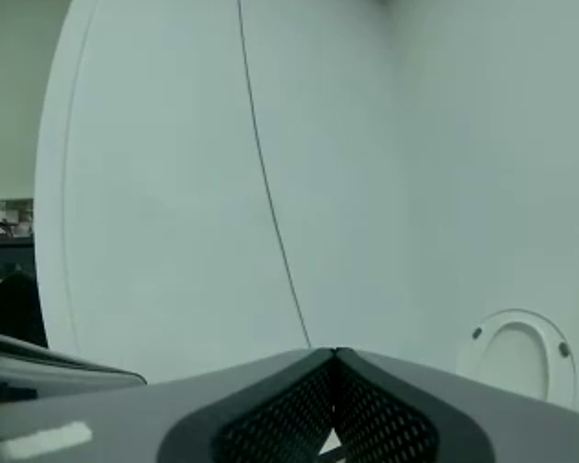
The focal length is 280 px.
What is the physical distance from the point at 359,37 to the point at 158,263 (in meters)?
1.310

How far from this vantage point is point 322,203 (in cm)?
107.5

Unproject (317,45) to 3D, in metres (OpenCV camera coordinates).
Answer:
(0.096, -0.815, 1.070)

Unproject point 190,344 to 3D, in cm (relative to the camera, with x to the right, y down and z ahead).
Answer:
(-33.7, 37.4, 89.3)

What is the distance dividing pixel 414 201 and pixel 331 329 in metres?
0.711

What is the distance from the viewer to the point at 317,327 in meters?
1.057

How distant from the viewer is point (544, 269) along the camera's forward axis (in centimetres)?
68.9

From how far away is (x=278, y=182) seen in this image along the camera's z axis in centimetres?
101.3

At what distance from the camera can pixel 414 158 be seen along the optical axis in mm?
1206

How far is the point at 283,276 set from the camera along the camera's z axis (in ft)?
3.330

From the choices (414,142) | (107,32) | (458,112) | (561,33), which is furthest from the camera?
(414,142)

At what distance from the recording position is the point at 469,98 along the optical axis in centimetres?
89.0

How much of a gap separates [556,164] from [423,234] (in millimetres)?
654

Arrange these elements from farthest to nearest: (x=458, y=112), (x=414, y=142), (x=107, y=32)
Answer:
1. (x=414, y=142)
2. (x=458, y=112)
3. (x=107, y=32)

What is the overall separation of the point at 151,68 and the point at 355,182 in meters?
0.885

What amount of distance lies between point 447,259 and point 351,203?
0.493m

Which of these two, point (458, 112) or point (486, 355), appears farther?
point (458, 112)

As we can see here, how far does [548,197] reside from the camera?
0.660 metres

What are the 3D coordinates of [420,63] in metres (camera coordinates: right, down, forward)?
(0.595, -0.806, 1.093)

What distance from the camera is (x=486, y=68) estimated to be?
2.620 ft

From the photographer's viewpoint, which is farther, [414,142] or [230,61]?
[414,142]

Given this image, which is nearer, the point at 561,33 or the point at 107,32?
the point at 561,33

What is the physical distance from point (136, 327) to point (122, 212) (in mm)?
363
